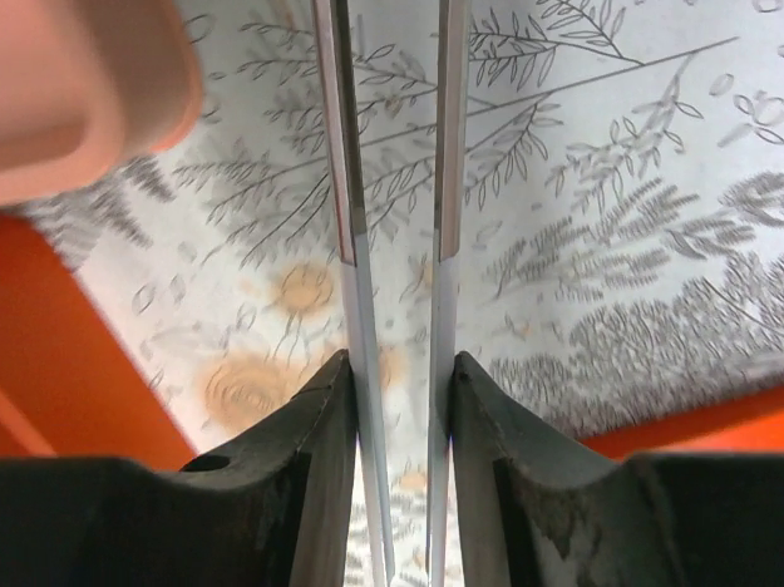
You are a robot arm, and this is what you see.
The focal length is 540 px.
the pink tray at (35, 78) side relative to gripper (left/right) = Left.
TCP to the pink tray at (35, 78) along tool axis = 39 mm.
